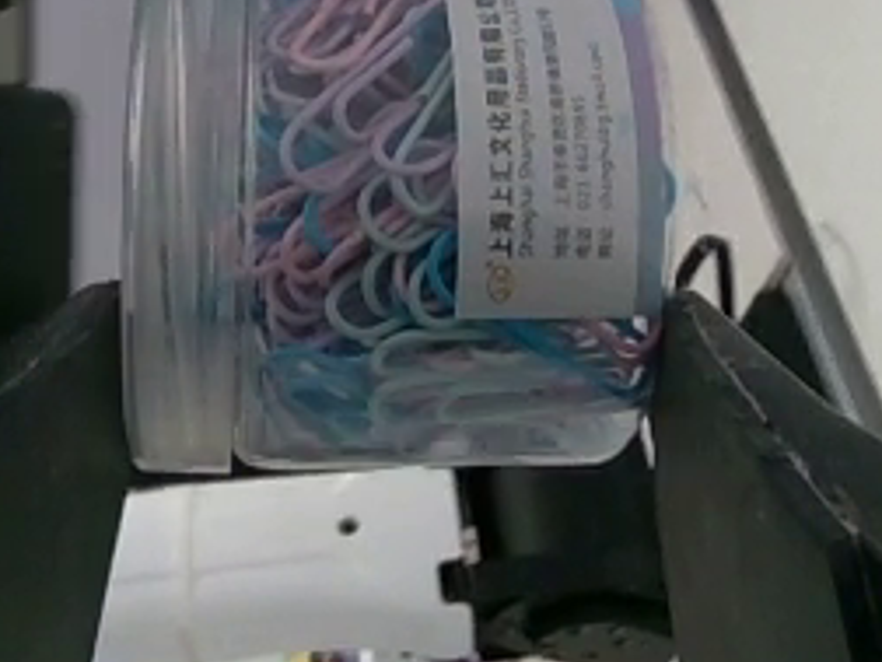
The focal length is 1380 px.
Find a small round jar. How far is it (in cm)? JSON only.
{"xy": [404, 190], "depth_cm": 12.5}
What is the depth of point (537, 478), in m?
0.46
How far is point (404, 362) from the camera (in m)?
0.13
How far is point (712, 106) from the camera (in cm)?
62.3
